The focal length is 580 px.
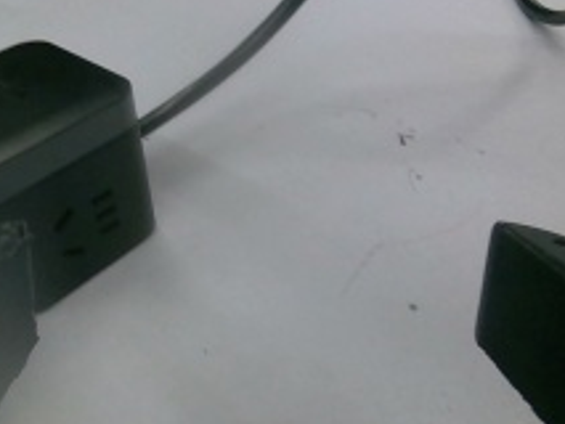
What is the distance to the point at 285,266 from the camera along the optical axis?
0.189 meters

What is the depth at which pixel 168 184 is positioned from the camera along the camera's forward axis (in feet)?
0.721

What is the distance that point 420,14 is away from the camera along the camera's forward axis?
328 mm

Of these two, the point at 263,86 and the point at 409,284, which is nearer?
the point at 409,284

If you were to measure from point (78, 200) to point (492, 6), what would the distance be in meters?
0.267

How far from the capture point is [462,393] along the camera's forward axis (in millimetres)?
157

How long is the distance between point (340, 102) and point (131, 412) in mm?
166

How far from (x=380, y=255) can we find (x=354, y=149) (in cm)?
5.8

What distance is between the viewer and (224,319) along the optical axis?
17.3cm

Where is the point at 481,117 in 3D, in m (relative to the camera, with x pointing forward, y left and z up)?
(0.251, -0.081, 0.039)

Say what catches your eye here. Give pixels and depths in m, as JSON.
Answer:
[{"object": "cube", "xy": [27, 160], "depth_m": 0.142}]

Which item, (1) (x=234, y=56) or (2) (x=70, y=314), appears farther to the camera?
(1) (x=234, y=56)

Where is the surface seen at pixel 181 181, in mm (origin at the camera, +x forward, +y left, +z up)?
(221, 39, 12)

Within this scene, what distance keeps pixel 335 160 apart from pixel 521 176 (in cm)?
6.7

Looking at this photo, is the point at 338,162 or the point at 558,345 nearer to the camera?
the point at 558,345

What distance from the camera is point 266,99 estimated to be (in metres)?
0.265

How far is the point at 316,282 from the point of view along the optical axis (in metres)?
0.185

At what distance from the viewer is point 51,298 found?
17.0 cm
